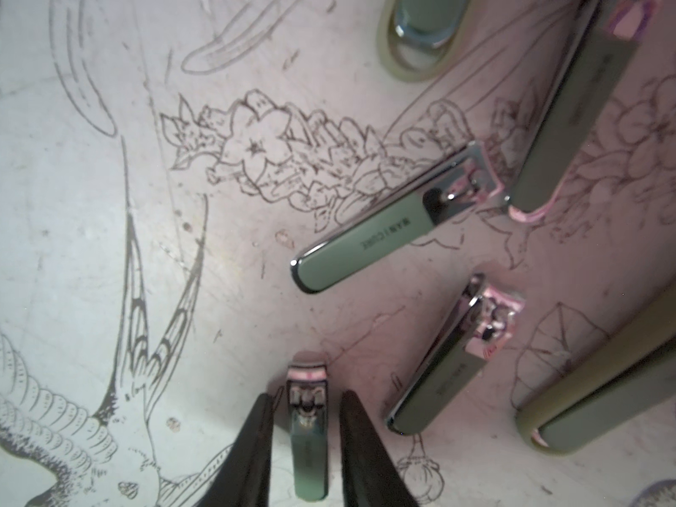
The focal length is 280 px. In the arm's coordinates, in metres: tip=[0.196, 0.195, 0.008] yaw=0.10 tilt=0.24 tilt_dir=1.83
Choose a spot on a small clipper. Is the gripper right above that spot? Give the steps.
Small clipper: at (479, 324)
Spot straight below the gripper: (307, 410)
Gap right in the image ≈ 0.045 m
Gap up in the image ≈ 0.036 m
Image right, in the arm's axes = (cos(yaw), sin(yaw)) = (cos(0.10), sin(0.10)) = (0.995, 0.100)
Image up, in the arm's axes = (-sin(yaw), cos(yaw)) = (-0.100, 0.995)
Move = gap right · image right + gap up · image up = 0.045 · (0.995, 0.100) + 0.036 · (-0.100, 0.995) = (0.041, 0.040) m
New position = tip + move = (0.196, 0.195) + (0.041, 0.040) = (0.237, 0.235) m
Distance to move = √(0.041² + 0.040²) = 0.057 m
Lined up (within 0.02 m)? 0.057 ≥ 0.02, so no
